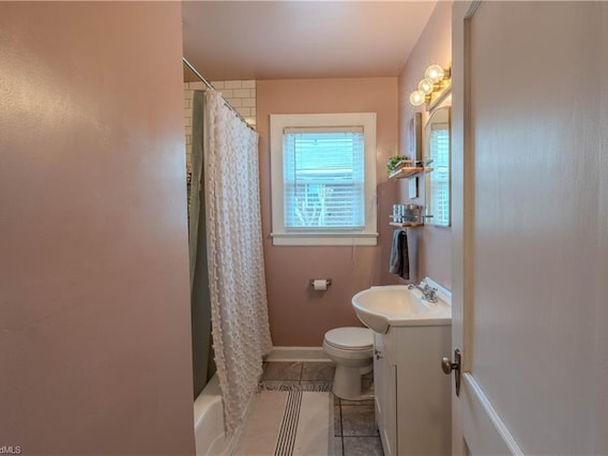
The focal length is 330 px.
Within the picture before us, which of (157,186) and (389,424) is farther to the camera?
(389,424)

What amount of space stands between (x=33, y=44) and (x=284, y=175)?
2.31m

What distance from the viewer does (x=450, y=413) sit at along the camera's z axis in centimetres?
145

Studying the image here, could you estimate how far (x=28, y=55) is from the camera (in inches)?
24.4

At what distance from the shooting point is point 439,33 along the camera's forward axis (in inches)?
70.3

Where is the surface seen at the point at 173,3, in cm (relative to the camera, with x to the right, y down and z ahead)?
(-45, -78, 117)

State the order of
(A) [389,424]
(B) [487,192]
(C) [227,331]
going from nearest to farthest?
(B) [487,192]
(A) [389,424]
(C) [227,331]

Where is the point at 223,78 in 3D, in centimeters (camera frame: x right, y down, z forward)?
(-70, -130, 290)

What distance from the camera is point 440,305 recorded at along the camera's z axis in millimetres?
1684

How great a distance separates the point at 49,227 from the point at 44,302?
0.14 meters

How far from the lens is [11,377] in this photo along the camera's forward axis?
1.90 feet

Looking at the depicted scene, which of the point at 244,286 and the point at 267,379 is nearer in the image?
the point at 244,286

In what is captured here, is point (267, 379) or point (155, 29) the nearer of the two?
point (155, 29)

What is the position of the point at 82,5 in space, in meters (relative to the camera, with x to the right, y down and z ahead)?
(-0.49, -0.49, 0.75)

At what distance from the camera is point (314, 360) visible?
2985mm

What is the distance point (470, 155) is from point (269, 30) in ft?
5.84

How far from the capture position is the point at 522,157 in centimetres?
60

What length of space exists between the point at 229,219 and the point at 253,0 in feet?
4.04

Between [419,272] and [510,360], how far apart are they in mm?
1681

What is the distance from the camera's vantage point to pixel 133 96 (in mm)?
940

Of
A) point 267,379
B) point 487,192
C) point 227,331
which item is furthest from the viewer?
point 267,379

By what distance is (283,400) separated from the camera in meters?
2.40

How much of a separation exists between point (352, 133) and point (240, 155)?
3.52 feet
